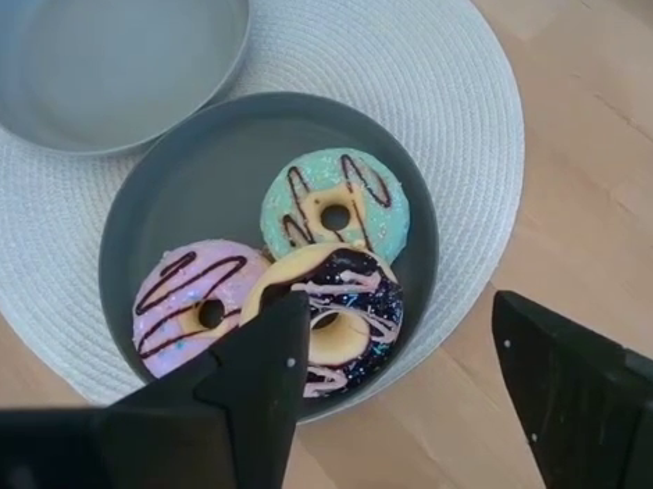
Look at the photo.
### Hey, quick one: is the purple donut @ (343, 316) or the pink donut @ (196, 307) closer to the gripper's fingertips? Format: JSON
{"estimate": "purple donut"}

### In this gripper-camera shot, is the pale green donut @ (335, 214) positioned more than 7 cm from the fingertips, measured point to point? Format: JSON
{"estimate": true}

